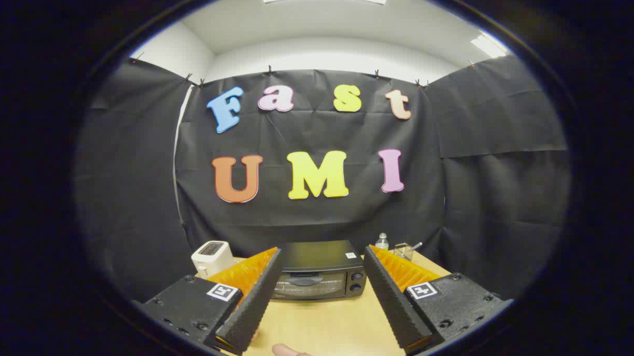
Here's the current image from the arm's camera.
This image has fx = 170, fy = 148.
1. Which of the pale cap at (383, 236) and the surface at (381, 220) is at the greater distance from the camera?
The surface at (381, 220)
2. Who's closer to the camera, the thin utensil at (417, 245) or the surface at (388, 259)?
The surface at (388, 259)
3. Which one is deeper in the image, the surface at (281, 245) or the surface at (356, 304)?
The surface at (281, 245)
4. Does the surface at (294, 112) fall at a range of less than 0.7 meters from the camera? Reply YES or NO.
NO
5. Estimate depth: the surface at (278, 64).
Approximately 1.02 meters
6. Distance of the surface at (384, 228) from the lens?
Approximately 0.92 meters
